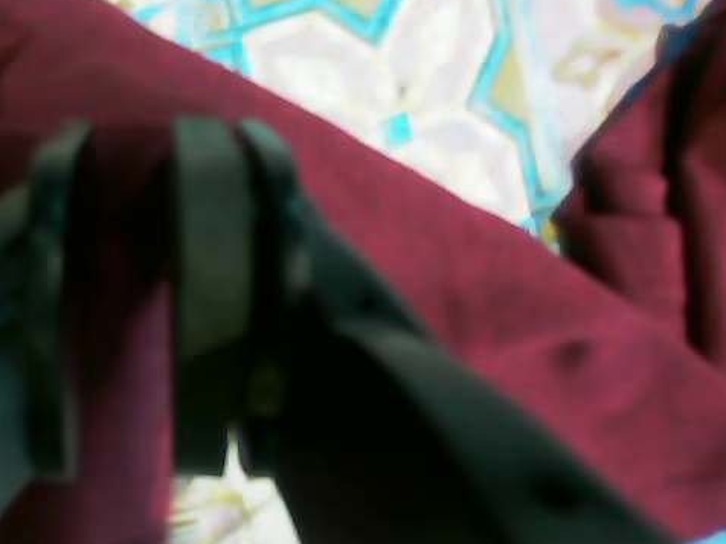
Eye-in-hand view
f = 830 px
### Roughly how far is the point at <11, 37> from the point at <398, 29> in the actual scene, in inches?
Approx. 3.8 inches

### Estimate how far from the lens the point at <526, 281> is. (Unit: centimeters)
Approx. 20.2 centimeters

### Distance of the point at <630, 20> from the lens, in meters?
Approx. 0.233 meters

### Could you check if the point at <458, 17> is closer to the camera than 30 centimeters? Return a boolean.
True

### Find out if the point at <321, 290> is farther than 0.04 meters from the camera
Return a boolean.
True

